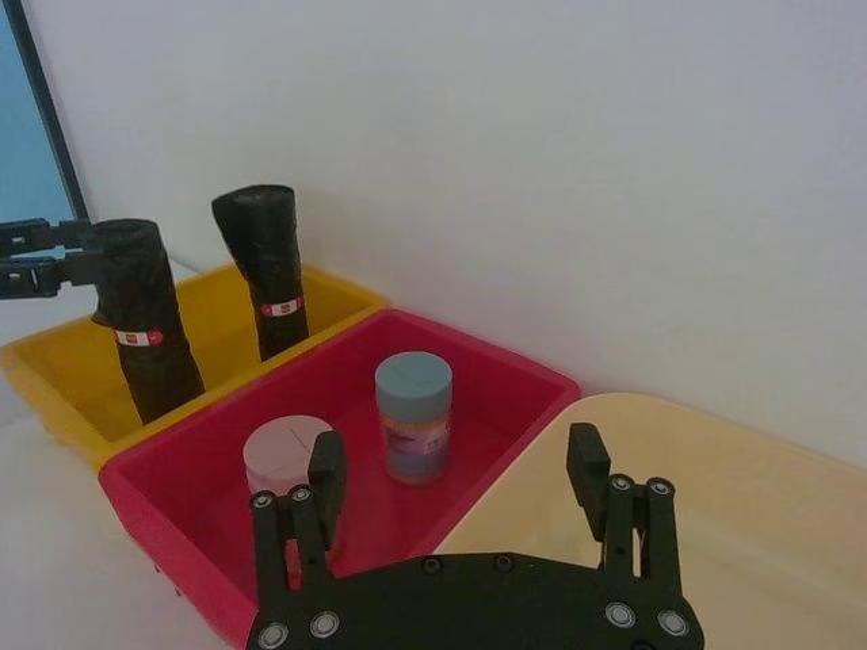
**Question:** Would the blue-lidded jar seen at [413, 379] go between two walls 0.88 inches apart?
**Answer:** Nope.

